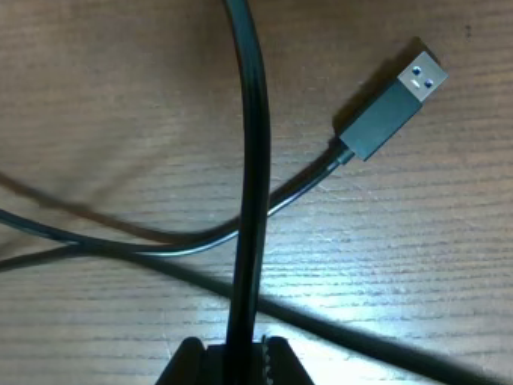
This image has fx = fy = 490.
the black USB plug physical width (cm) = 1.3
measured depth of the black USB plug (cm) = 16.7
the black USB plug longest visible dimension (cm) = 4.1
